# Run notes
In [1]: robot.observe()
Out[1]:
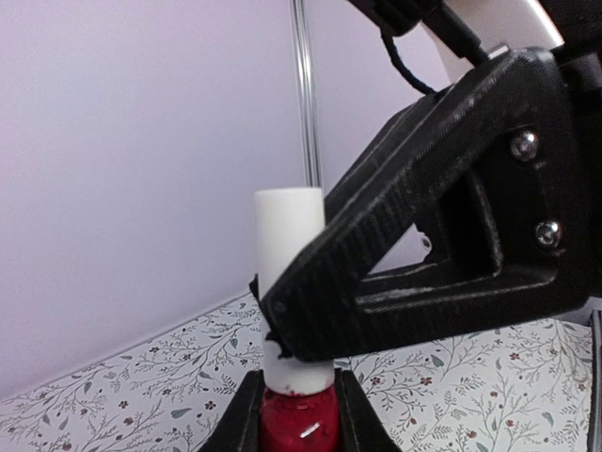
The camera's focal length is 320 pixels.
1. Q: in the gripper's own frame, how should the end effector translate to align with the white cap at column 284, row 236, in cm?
0.3 cm to the left, 5.9 cm up
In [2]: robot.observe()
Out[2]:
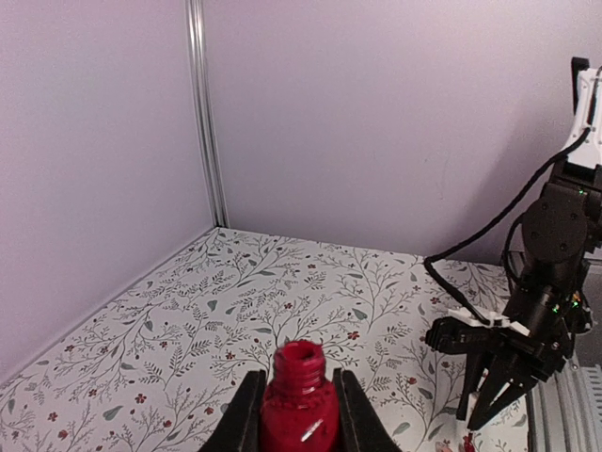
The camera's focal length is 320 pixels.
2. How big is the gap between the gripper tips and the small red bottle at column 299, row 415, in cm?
2.9 cm
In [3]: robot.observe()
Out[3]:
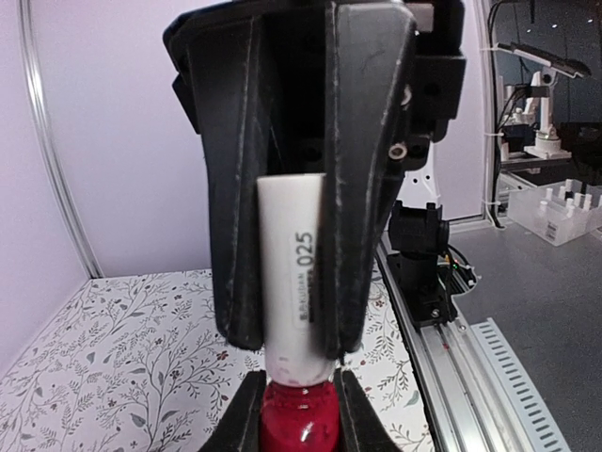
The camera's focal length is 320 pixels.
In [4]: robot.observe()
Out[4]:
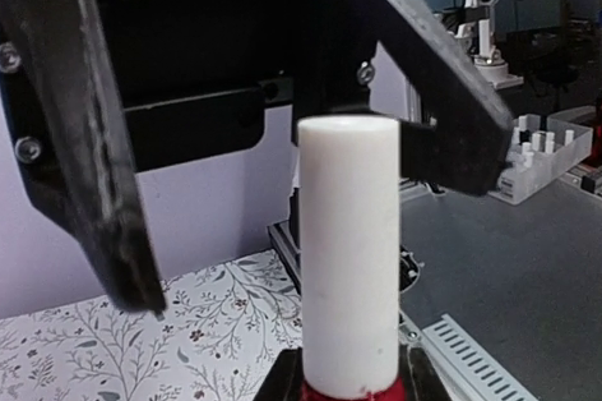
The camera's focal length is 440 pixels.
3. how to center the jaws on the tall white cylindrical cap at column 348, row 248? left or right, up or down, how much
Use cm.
0.0 cm to the left, 4.9 cm up
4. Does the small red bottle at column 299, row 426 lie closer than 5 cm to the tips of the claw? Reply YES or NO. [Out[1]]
YES
